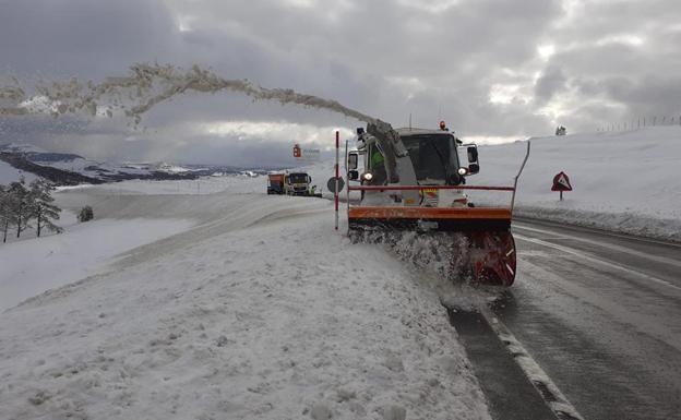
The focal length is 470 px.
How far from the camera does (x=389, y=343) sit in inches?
161

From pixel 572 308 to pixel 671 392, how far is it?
2.53 metres

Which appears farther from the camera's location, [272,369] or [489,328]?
[489,328]

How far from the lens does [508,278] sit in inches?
295

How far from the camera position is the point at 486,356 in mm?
4484

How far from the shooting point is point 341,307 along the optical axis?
4.95m

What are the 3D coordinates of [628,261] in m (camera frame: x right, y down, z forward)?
(5.83, 1.04, 9.54)

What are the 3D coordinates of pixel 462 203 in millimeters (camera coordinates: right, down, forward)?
(2505, -135, 9688)

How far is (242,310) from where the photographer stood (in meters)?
4.62

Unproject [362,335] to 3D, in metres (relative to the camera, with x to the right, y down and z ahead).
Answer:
(0.20, 1.12, 4.20)

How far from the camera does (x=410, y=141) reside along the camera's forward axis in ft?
32.7

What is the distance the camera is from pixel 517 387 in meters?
3.79

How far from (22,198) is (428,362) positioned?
64100mm

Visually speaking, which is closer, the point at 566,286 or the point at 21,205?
the point at 566,286

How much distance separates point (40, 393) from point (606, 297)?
267 inches

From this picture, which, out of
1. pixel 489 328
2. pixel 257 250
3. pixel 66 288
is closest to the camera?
pixel 489 328

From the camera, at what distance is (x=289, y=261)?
7.24 meters

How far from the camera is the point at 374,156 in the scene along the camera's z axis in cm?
1059

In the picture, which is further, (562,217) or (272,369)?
(562,217)

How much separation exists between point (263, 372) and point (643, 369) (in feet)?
10.9

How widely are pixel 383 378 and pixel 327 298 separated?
185cm

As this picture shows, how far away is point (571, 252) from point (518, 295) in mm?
4592

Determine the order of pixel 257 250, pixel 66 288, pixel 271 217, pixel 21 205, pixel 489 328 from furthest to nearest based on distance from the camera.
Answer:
pixel 21 205, pixel 271 217, pixel 66 288, pixel 257 250, pixel 489 328
